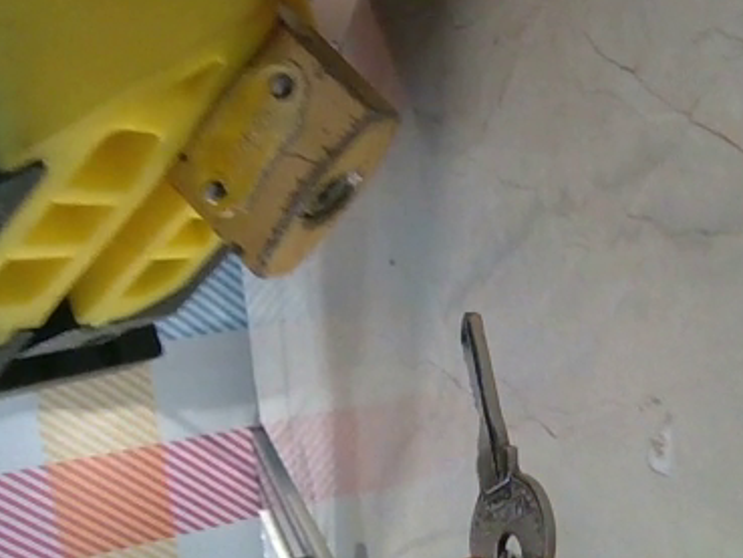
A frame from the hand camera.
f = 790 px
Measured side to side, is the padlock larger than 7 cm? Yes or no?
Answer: No.
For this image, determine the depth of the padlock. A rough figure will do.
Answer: 10 cm.
